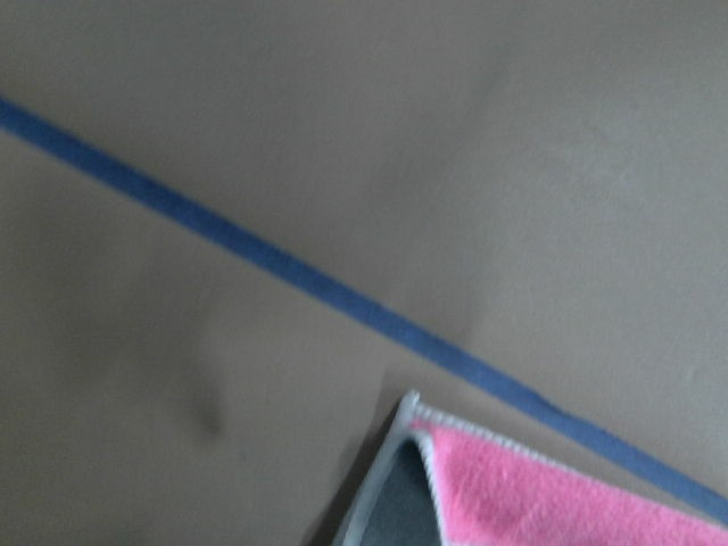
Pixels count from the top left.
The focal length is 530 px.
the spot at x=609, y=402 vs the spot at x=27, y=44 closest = spot at x=27, y=44
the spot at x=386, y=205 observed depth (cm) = 20.1
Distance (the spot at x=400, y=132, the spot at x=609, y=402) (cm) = 13.7
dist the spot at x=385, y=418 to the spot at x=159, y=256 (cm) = 10.1
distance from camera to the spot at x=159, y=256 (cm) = 18.7
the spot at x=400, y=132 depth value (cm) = 20.3
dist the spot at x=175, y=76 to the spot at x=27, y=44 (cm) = 5.0
